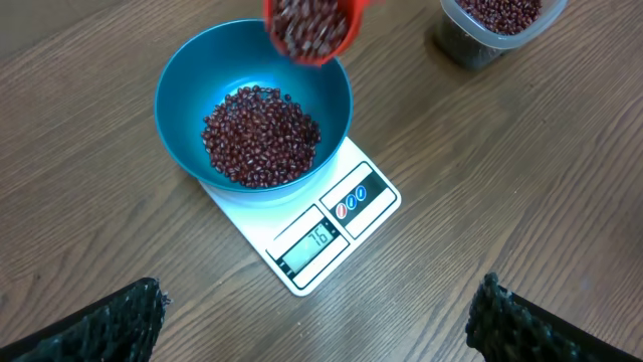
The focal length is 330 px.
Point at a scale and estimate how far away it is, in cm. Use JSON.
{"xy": [304, 222], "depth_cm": 32.9}
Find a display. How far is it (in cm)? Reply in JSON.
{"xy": [315, 240], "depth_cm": 32.7}
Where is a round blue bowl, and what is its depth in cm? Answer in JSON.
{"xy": [228, 59], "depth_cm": 32.5}
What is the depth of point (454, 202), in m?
0.373
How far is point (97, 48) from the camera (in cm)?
39.8
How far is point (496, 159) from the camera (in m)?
0.396
